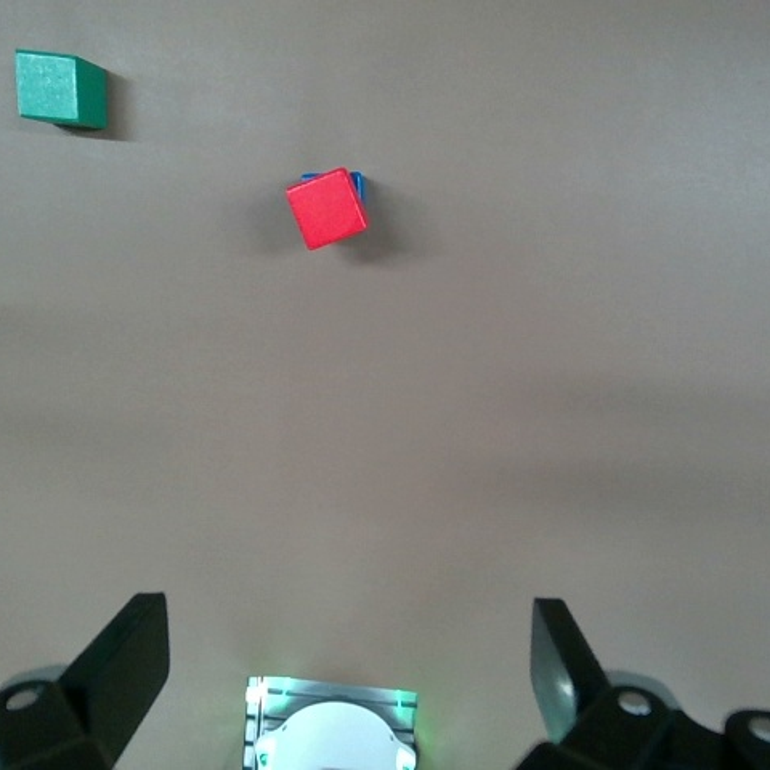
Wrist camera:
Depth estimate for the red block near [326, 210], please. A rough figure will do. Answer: 19 inches
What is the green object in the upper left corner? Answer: A green block
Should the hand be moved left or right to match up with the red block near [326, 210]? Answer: Left
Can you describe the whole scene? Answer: A few colored blocks sit on a plain grey-brown surface: a green one in the upper left, and a red one near the top center with a bit of blue showing behind or beneath it. Two black gripper fingers reach in from the bottom corners, with a white, rounded device between them at the bottom edge.
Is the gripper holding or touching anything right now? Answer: No, the gripper's jaws are open and not holding anything.
